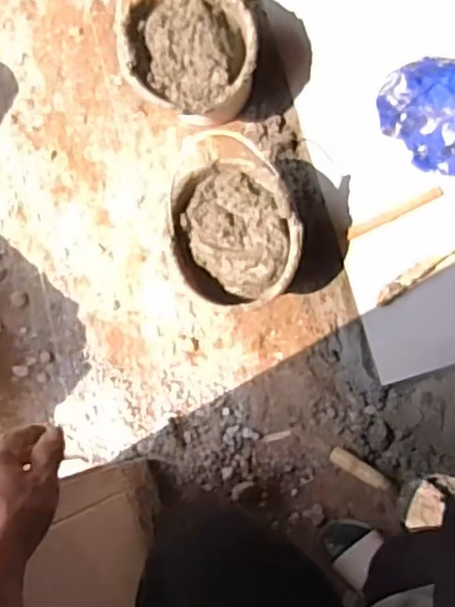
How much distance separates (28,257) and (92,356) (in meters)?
0.25

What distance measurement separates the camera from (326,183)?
1.38 metres

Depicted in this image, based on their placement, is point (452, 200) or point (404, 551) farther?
point (452, 200)

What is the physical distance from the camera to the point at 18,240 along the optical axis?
1478mm

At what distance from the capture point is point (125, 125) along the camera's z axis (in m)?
1.49

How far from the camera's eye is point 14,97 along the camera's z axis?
1.54 metres

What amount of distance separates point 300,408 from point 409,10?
895mm

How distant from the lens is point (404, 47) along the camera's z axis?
4.507 feet

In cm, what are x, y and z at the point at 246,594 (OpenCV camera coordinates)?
(2.3, 29.5, 67.3)

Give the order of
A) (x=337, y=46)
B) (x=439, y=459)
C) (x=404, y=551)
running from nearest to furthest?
(x=404, y=551) < (x=439, y=459) < (x=337, y=46)

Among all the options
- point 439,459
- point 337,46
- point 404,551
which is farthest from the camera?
point 337,46

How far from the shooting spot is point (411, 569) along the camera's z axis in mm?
827

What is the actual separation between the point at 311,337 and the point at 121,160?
57.4 centimetres

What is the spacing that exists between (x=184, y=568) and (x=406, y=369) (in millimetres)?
754

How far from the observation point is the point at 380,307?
4.300 ft

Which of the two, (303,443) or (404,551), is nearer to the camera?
(404,551)

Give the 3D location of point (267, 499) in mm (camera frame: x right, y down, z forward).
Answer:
(86, 391, 1320)

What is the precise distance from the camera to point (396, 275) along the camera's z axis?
129.6cm

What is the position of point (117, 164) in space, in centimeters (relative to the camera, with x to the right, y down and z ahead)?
(-23.3, -30.8, 148.2)

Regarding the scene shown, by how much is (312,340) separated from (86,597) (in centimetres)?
64.1

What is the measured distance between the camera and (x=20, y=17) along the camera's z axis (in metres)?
1.55

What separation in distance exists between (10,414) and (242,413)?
471 millimetres
